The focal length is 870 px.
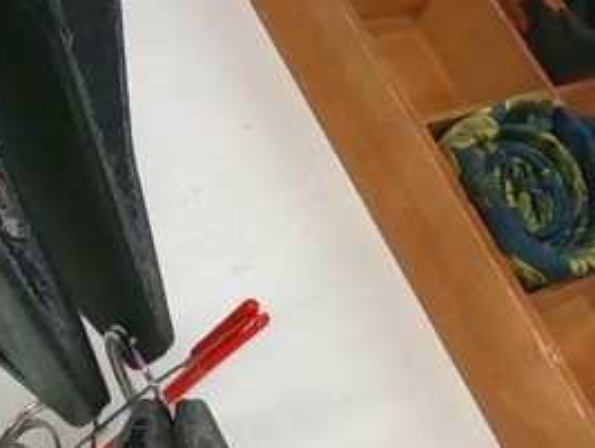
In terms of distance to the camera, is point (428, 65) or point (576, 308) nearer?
point (576, 308)

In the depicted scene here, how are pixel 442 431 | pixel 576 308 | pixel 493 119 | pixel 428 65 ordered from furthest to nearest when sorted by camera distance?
pixel 428 65 → pixel 576 308 → pixel 493 119 → pixel 442 431

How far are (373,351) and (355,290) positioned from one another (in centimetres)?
2.8

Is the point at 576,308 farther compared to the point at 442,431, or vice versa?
the point at 576,308

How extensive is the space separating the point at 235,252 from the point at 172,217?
2.9 cm

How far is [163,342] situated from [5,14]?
0.193 feet

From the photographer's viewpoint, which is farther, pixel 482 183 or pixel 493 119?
pixel 493 119

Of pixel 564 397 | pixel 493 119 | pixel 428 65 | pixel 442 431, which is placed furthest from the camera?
pixel 428 65

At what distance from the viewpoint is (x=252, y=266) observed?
1.174 feet

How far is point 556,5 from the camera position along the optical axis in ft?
1.350

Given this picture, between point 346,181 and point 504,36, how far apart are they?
0.104 metres

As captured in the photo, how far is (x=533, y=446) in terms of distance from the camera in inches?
13.89

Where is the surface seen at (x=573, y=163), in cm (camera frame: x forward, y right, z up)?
(40.2, 11.9, 2.5)

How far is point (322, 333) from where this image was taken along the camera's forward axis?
0.357 metres

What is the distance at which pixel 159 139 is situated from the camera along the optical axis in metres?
0.370

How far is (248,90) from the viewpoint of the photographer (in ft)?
1.329

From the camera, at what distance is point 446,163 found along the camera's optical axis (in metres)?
0.364

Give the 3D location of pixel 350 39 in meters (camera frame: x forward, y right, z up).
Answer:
(0.385, 0.021, 0.077)

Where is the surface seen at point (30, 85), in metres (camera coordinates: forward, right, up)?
(0.123, -0.038, 0.020)

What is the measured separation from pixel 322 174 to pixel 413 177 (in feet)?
0.150

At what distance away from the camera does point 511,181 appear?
394 mm

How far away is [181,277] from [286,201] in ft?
0.215

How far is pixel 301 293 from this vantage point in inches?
14.26
